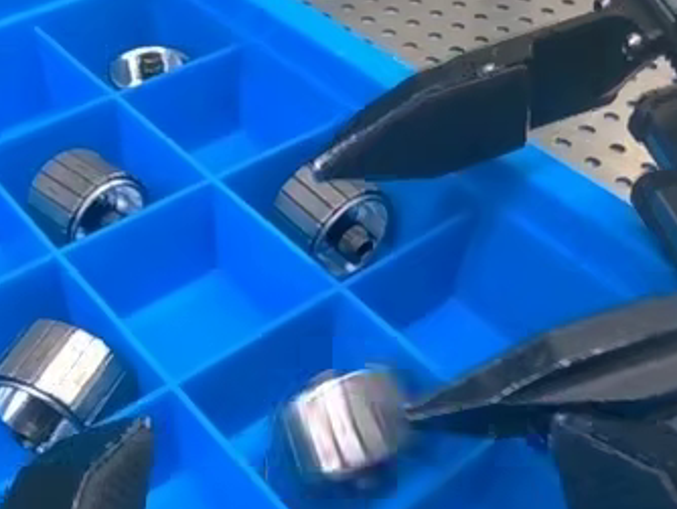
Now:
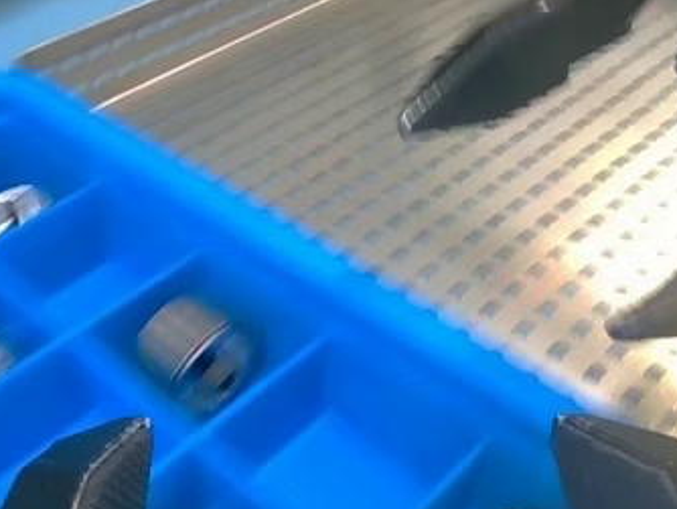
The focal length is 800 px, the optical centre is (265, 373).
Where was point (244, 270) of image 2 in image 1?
hidden
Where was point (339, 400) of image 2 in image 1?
[473, 284]
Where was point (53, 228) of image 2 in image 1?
[192, 82]
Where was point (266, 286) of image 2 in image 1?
hidden
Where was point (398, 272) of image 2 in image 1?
hidden
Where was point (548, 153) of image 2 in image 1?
out of view
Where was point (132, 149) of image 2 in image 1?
[286, 7]
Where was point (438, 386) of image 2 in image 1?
[593, 269]
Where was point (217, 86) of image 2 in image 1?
out of view
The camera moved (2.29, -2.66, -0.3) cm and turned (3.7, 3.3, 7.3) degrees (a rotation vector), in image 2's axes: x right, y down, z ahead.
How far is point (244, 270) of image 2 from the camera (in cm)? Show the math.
In image 1: hidden, so can't triangulate
Depth by eye ≈ 25.3 cm
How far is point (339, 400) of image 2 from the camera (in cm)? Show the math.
In image 1: (473, 284)
Lens distortion: small
With the camera's turn undone = (473, 284) rotated by (-3.7, -3.3, -7.3) degrees = (414, 314)
Disparity in y = 314 - 400 = -86 px
Pixels from centre = 314 - 373 = -59 px
Depth = (focal length · move down - pixels from centre · move ahead) / disparity = (800 · (-2.66) - (-59) · (-0.3)) / (-86) = (-2128 - 17.7) / (-86) = -2145.7 / (-86) = 24.9 cm
